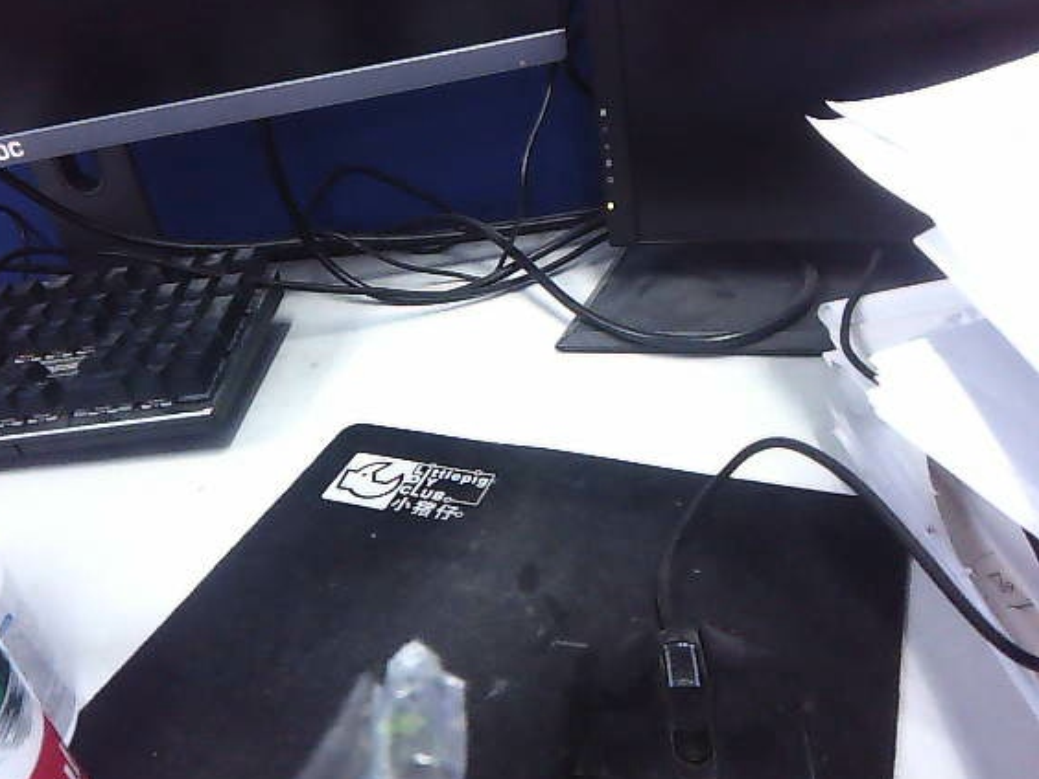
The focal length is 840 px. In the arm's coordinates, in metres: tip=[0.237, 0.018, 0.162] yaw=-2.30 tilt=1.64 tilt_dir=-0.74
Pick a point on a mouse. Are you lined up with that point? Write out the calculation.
Mouse: at (693, 732)
Spot straight below the gripper: below the image
Error right in the image ≈ 0.045 m
Error up in the image ≈ 0.075 m
Image right, in the arm's axes = (cos(yaw), sin(yaw)) = (cos(-2.30), sin(-2.30)) = (-0.666, -0.746)
Image up, in the arm's axes = (-sin(yaw), cos(yaw)) = (0.746, -0.666)
Move = error right · image right + error up · image up = 0.045 · (-0.666, -0.746) + 0.075 · (0.746, -0.666) = (0.026, -0.084) m
Goal = tip + move = (0.237, 0.018) + (0.026, -0.084) = (0.263, -0.066) m
Length of the move = √(0.026² + (-0.084)²) = 0.088 m
Lined up (within 0.02 m)? 0.088 ≥ 0.02, so no
